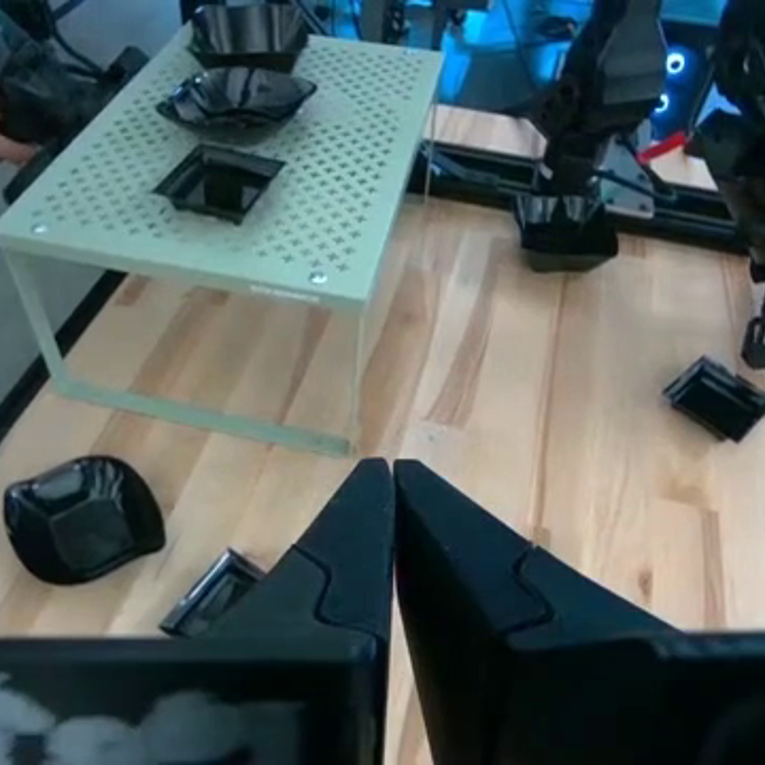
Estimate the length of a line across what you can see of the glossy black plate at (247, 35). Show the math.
Physical size ≈ 8.8 cm
Edges: (192, 38), (307, 38)
Size in pixels = 307 - 192 = 115 px
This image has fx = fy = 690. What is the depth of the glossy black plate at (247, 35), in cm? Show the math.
Depth = focal length * physical size / size in pixels = 690 * 8.8 / 115 = 52.8 cm
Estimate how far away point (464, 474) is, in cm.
48.2
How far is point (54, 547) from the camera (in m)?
0.42
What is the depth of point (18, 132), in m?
0.55
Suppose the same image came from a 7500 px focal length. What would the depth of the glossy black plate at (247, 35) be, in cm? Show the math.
Depth = focal length * physical size / size in pixels = 7500 * 8.8 / 115 = 573.9 cm
